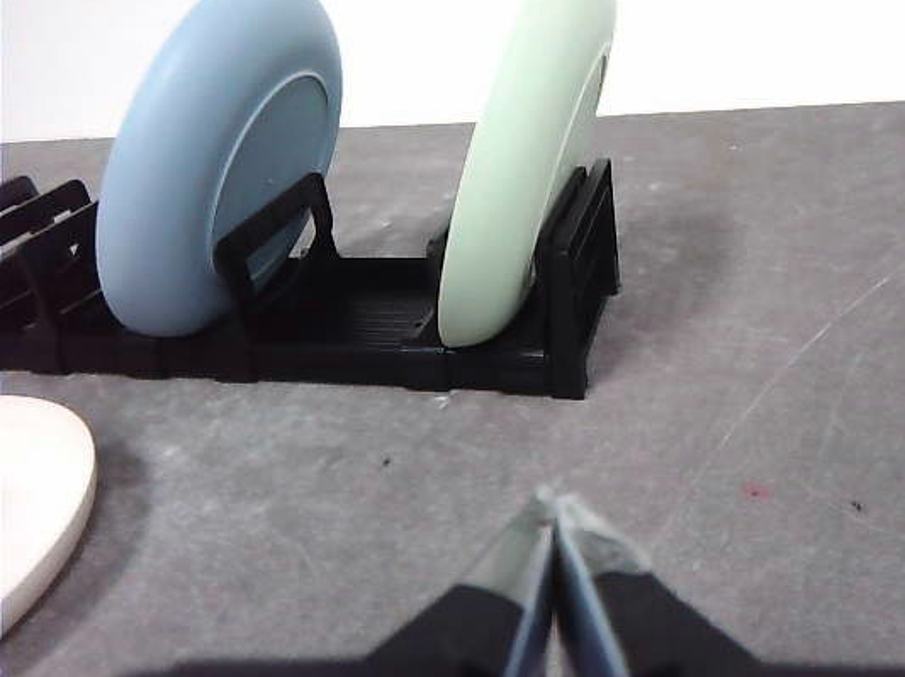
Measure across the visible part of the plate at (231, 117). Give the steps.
Actual span: about 18.1 cm
Opposite edges: (106, 301), (320, 3)
Apparent span = sqrt((320 - 106)^2 + (301 - 3)^2) = 367 px
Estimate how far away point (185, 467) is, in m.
0.35
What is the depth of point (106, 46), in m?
0.85
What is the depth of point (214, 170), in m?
0.34
